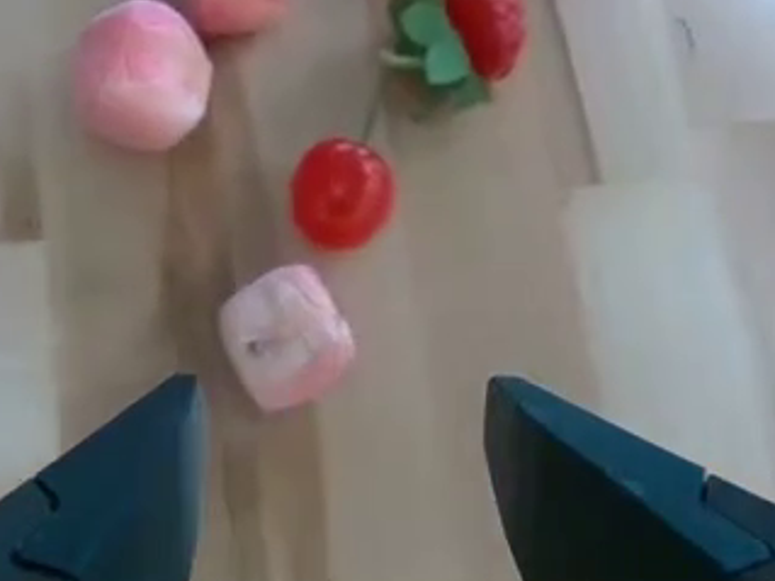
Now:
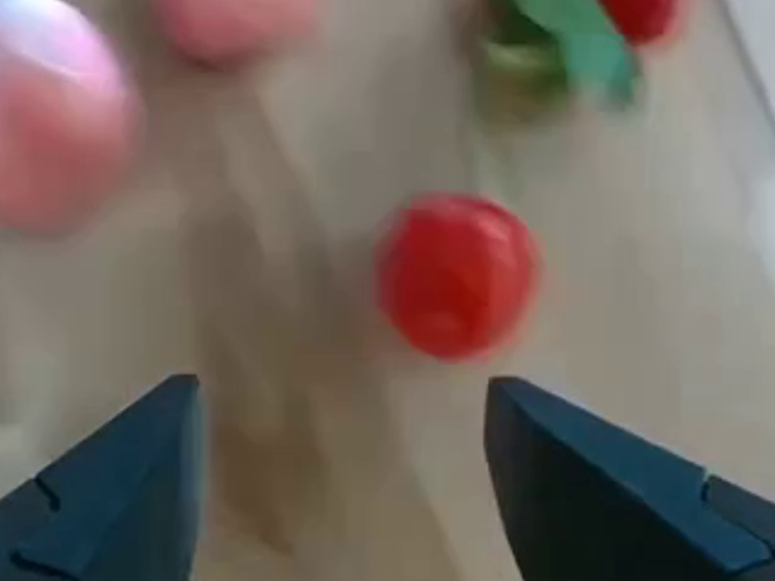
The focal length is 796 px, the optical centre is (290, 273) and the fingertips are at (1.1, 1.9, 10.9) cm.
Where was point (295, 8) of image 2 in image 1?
[267, 10]
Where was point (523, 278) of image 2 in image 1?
[385, 201]
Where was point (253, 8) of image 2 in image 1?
[242, 6]
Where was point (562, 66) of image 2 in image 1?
[424, 69]
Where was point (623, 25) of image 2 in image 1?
[474, 57]
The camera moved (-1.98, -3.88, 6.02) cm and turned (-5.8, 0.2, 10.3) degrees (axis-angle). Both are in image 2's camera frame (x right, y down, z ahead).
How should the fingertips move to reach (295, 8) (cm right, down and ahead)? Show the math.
In image 1: (267, 10)
Lens distortion: small
Corrected for the turn = (267, 10) rotated by (5.8, -0.2, -10.3) degrees = (207, -73)
Parallax in x = 207 - 295 = -88 px
Pixels from centre = 207 - 290 = -83 px
Depth = (focal length · move right - pixels from centre · move ahead) / parallax = (796 · (-1.98) - (-83) · 6.02) / (-88) = (-1576.08 - (-499.66)) / (-88) = -1076.42 / (-88) = 12.2 cm
Right of the camera = (x - centre x) · depth / focal length = (295 - 290) · 12.2 / 796 = 0.1 cm
Down from the camera = (y - centre y) · depth / focal length = (8 - 273) · 12.2 / 796 = -4.1 cm
Offset = (right, down, depth) - fingertips = (0.1, -4.1, 12.2) - (1.1, 1.9, 10.9) = (-1.0, -6.0, 1.3) cm
Would the fingertips close on that exact spot? no
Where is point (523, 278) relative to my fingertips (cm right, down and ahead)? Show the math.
In image 1: (385, 201)
Lens distortion: small
Corrected for the turn = (385, 201) rotated by (5.8, -0.2, -10.3) degrees = (362, 103)
Parallax in y = 103 - 278 = -175 px
Pixels from centre = 103 - 273 = -170 px
Depth = (focal length · move down - pixels from centre · move ahead) / parallax = (796 · (-3.88) - (-170) · 6.02) / (-175) = (-3088.48 - (-1023.4)) / (-175) = -2065.08 / (-175) = 11.8 cm
Right of the camera = (x - centre x) · depth / focal length = (523 - 290) · 11.8 / 796 = 3.5 cm
Down from the camera = (y - centre y) · depth / focal length = (278 - 273) · 11.8 / 796 = 0.1 cm
Offset = (right, down, depth) - fingertips = (3.5, 0.1, 11.8) - (1.1, 1.9, 10.9) = (2.4, -1.8, 0.9) cm
Would the fingertips close on that exact spot? maybe
